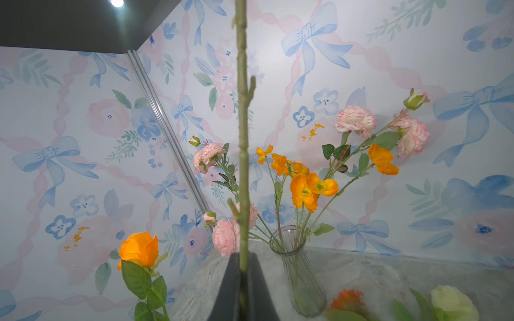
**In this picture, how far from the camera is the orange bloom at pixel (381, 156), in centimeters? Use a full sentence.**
The range from the camera to the orange bloom at pixel (381, 156) is 32.9 cm.

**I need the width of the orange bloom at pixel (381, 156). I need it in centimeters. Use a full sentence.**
The true width of the orange bloom at pixel (381, 156) is 3.9 cm.

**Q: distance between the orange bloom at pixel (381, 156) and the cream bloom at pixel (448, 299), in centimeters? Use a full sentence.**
The Euclidean distance from the orange bloom at pixel (381, 156) to the cream bloom at pixel (448, 299) measures 34.5 cm.

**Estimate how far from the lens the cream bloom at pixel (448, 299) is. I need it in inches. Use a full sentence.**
From the viewpoint of this photo, the cream bloom at pixel (448, 299) is 15.2 in away.

